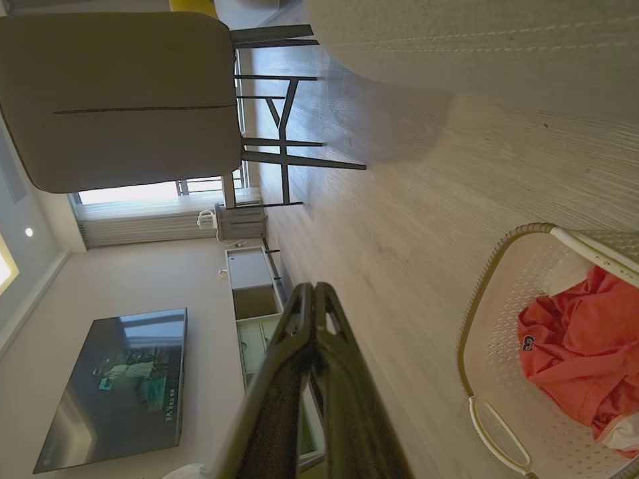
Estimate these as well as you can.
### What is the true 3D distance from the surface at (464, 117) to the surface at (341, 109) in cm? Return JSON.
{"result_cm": 70.5}

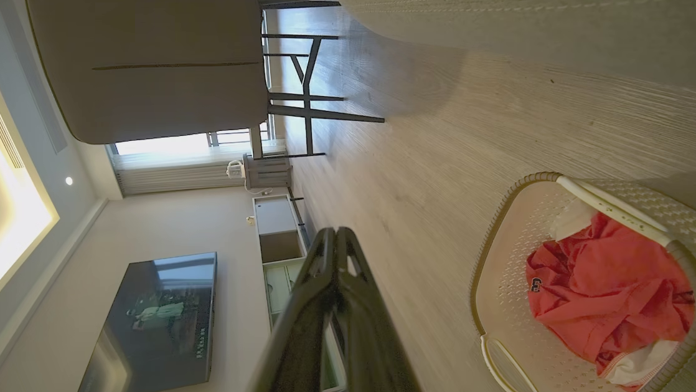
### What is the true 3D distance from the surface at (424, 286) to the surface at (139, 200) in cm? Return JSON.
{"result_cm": 370.4}

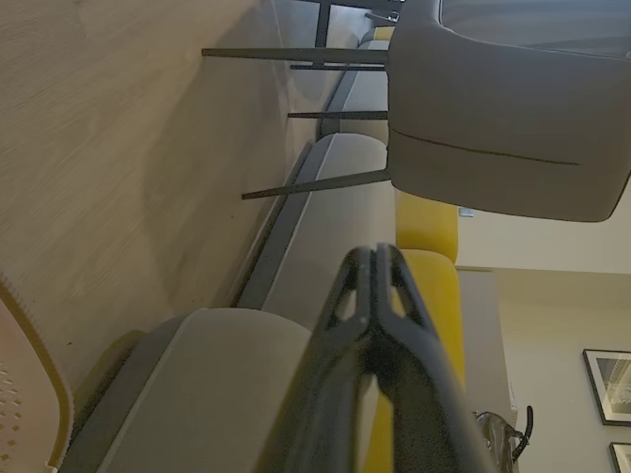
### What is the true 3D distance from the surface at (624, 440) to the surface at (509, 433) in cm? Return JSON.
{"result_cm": 68.8}

